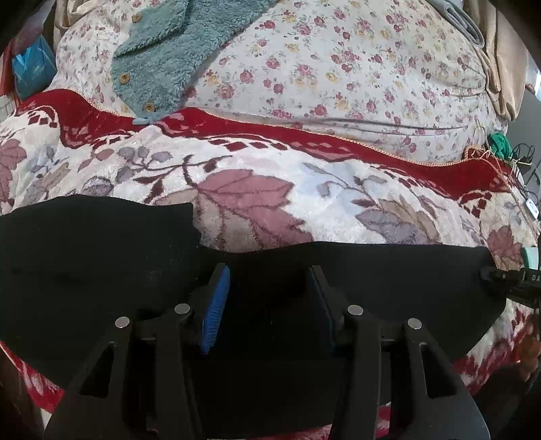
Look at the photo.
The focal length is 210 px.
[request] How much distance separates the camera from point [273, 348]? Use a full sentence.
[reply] The z-distance from the camera to point [273, 348] is 0.092 meters.
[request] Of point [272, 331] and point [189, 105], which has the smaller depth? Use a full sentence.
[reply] Of point [272, 331] and point [189, 105], nearest the camera position is point [272, 331].
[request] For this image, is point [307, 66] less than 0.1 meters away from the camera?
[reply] Nope
